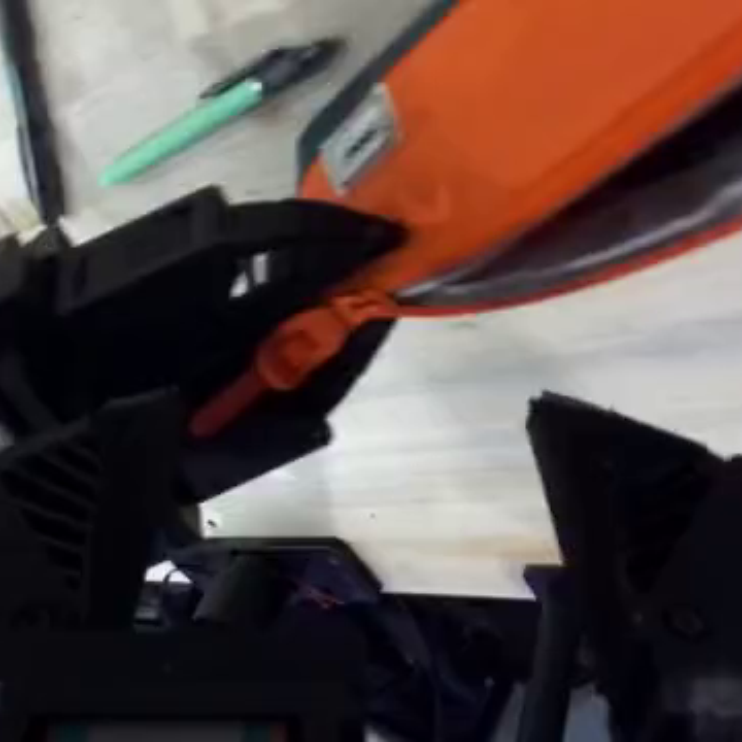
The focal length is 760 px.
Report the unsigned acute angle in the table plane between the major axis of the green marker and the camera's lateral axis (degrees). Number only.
34
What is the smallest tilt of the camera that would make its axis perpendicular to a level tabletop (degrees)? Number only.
51
